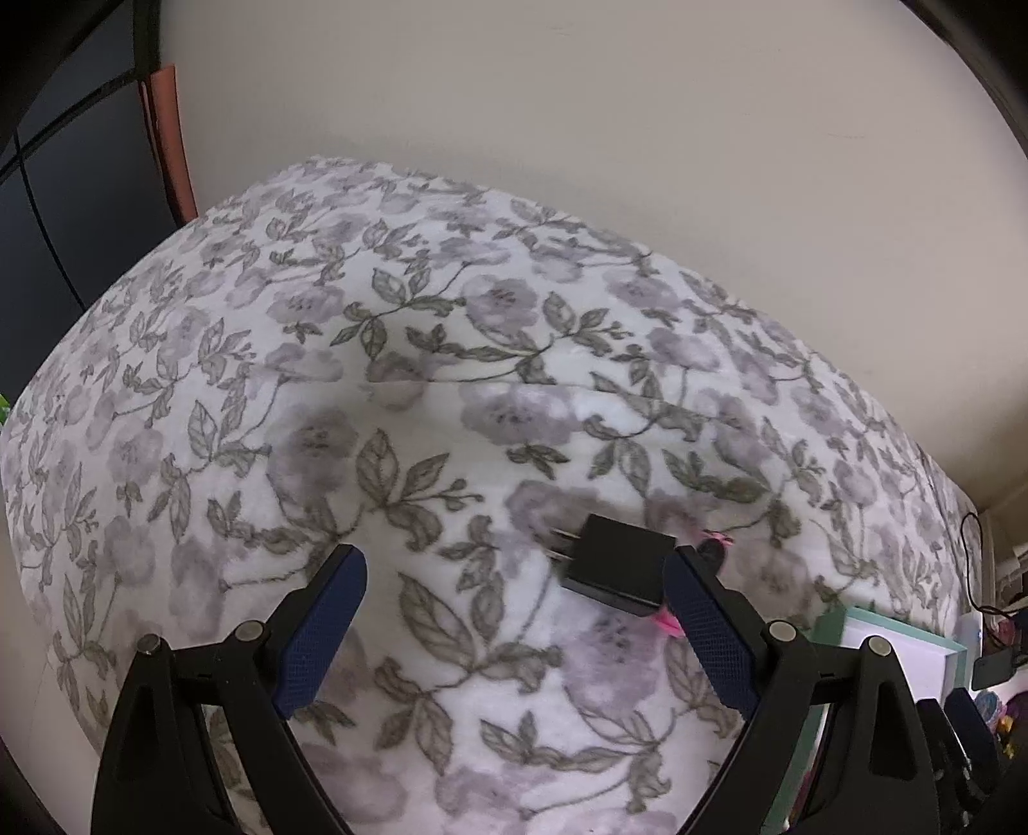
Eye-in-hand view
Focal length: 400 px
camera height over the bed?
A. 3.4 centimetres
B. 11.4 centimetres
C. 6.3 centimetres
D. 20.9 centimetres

D

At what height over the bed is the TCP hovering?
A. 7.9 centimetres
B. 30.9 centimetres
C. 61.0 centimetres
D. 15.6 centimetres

A

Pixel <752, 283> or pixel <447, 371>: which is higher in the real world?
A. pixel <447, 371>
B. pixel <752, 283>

B

